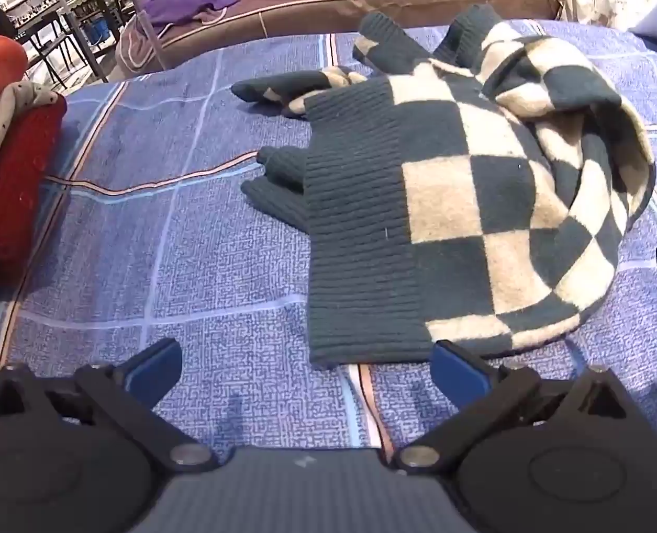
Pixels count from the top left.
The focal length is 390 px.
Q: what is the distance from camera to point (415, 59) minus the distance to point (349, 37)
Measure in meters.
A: -0.169 metres
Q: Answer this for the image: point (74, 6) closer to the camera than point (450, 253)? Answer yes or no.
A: no
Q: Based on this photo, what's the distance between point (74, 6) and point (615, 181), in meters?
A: 3.196 metres
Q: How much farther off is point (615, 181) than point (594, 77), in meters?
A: 0.044 metres
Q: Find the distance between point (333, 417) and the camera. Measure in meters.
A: 0.208 metres
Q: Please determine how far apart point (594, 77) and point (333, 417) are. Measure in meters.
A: 0.295 metres
